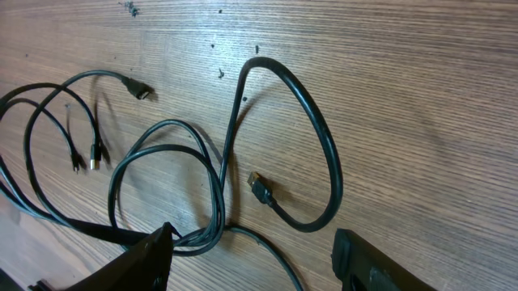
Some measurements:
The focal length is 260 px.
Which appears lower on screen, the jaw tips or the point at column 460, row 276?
The point at column 460, row 276 is lower in the photo.

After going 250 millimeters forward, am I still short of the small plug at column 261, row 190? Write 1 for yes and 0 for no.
0

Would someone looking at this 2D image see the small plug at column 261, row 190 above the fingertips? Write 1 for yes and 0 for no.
1.

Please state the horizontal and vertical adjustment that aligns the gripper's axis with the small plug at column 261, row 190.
Go 4 millimeters to the right and 58 millimeters down.

